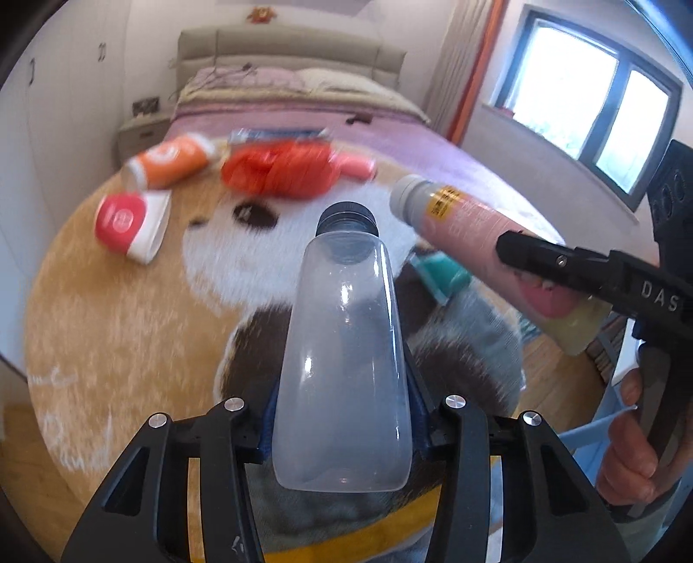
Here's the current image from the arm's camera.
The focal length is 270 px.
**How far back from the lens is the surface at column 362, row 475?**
Maybe 6.8 cm.

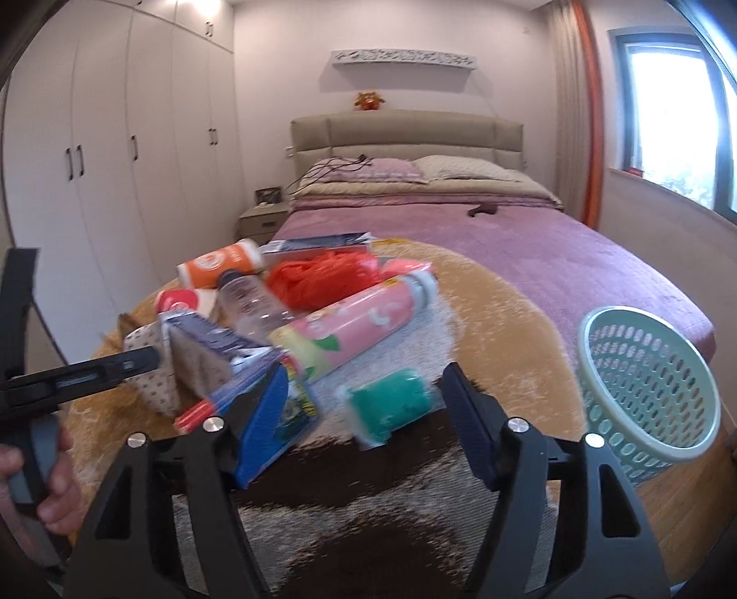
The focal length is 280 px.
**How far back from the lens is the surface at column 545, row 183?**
Maybe 218.3 cm.

